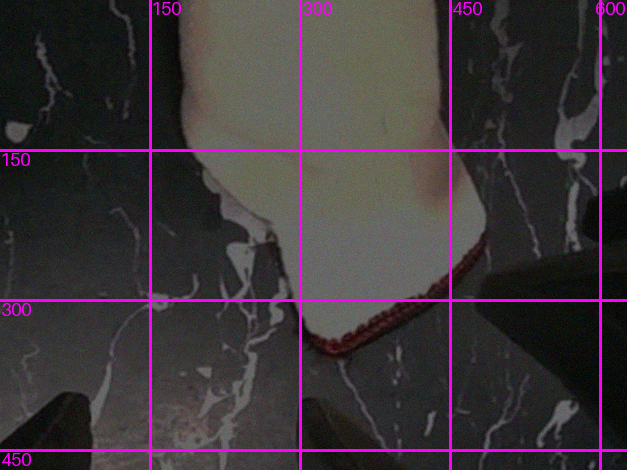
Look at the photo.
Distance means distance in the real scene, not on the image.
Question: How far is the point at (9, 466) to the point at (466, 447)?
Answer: 221 mm

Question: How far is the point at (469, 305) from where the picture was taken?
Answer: 289 mm

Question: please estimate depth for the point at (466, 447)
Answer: 297 mm

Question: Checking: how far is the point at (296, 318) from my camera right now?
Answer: 252 mm

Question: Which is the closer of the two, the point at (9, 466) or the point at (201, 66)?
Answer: the point at (9, 466)

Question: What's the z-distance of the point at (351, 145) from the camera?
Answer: 220 mm

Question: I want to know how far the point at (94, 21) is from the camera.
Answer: 209 mm

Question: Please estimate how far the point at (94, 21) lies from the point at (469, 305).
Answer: 152 mm

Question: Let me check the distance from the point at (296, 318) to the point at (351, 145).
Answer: 59 mm

